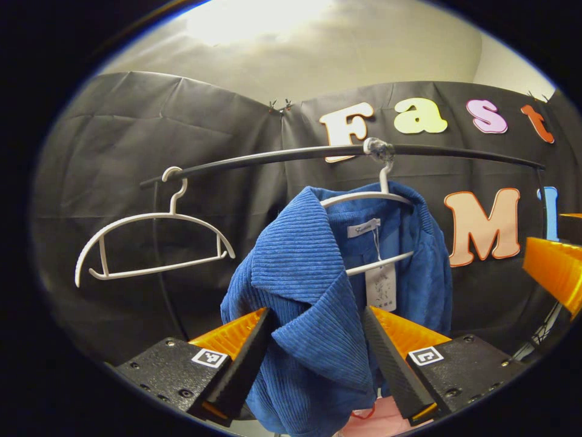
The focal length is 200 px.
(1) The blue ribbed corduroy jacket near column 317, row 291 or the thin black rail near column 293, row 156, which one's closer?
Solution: The blue ribbed corduroy jacket is closer to the camera.
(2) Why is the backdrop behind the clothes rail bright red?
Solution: It isn't red; it's black.
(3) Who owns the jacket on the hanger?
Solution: The photo can't tell.
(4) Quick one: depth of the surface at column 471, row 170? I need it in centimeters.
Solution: The camera is 47.5 centimetres from the surface at column 471, row 170.
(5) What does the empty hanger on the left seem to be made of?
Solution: It looks like white plastic.
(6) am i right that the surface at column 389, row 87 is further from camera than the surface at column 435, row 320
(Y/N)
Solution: Y
